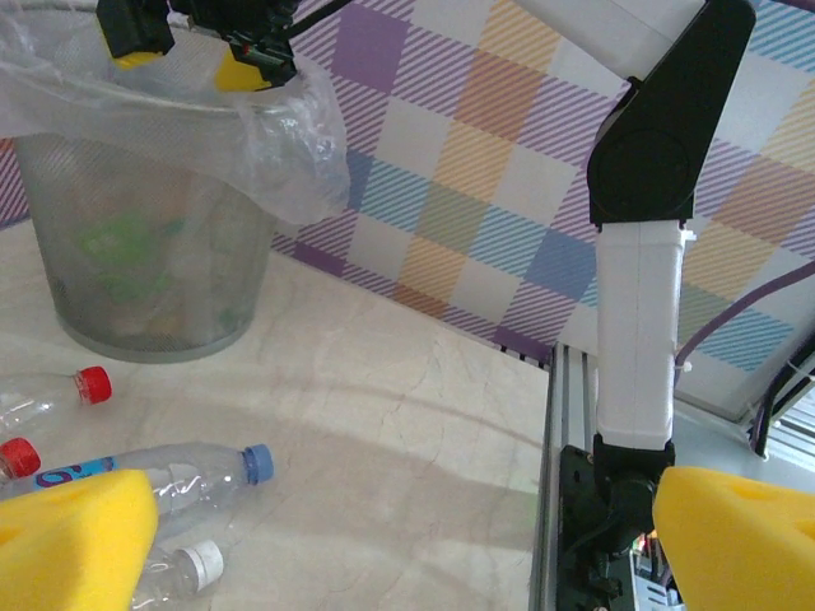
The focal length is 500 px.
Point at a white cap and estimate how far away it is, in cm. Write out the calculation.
Position in the image: (205, 554)
Edge pixels: (196, 544), (213, 582)
Apparent size = sqrt((213 - 196)^2 + (582 - 544)^2) = 42 px
Real size ≈ 2.9 cm
Distance = focal length * real size / apparent size = 500 * 2.9 / 42 = 34.5 cm
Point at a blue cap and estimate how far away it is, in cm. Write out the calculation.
Position in the image: (259, 461)
Edge pixels: (256, 446), (262, 481)
Apparent size = sqrt((262 - 256)^2 + (481 - 446)^2) = 36 px
Real size ≈ 2.9 cm
Distance = focal length * real size / apparent size = 500 * 2.9 / 36 = 40.3 cm
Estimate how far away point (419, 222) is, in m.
0.735
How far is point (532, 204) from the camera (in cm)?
67.6
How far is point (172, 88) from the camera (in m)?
0.552
